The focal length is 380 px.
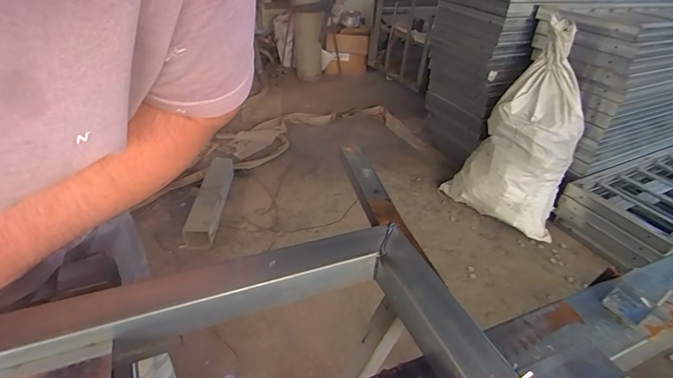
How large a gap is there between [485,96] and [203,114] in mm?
1938

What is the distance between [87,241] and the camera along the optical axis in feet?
1.582

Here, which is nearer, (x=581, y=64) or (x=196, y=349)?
(x=196, y=349)

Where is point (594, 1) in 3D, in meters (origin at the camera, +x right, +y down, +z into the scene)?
(1.562, -1.131, 2.252)

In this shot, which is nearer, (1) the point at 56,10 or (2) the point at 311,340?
(1) the point at 56,10

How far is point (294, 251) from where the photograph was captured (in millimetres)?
391

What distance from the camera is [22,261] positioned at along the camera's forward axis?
316 millimetres

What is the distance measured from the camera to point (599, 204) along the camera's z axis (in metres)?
1.705

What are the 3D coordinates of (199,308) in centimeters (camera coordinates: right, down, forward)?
(-12.0, 10.6, 33.7)

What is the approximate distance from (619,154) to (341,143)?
1660 millimetres

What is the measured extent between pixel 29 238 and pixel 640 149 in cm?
286.5

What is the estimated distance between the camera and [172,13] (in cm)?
23.0

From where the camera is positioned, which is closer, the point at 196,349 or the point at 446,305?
the point at 446,305

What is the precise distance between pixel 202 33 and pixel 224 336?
118.6cm

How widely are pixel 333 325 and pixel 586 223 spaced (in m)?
1.299

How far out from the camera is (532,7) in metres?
1.847

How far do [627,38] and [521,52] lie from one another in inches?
18.60

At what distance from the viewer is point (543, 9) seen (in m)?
1.787

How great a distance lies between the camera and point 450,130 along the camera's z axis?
2206 mm

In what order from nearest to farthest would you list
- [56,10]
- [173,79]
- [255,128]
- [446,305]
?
[56,10] → [173,79] → [446,305] → [255,128]

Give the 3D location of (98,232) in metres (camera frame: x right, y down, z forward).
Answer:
(-0.303, 0.056, 0.494)

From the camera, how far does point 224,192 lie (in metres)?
1.835

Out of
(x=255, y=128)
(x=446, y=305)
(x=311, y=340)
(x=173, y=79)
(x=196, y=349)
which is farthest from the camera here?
(x=255, y=128)
